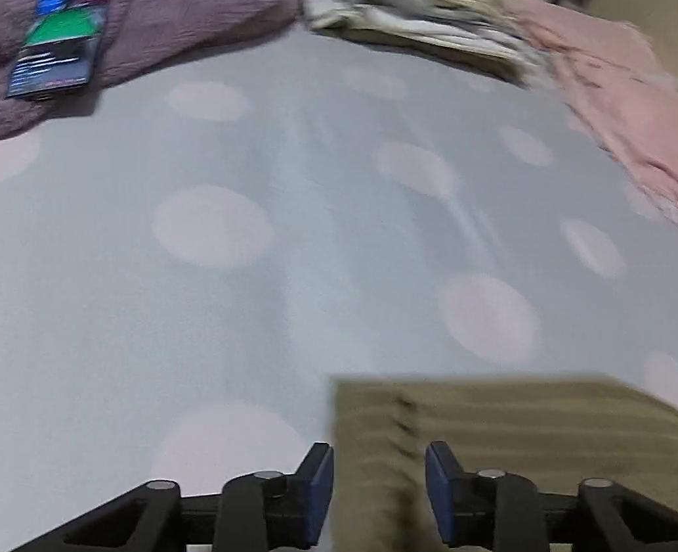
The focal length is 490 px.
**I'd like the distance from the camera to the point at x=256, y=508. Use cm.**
about 8.0 cm

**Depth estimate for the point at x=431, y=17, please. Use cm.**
about 56.2 cm

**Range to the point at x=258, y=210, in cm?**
about 31.7 cm

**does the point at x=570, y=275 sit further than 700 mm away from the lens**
no

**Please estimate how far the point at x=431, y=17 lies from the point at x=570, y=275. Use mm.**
about 397 mm

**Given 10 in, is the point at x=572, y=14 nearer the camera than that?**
no

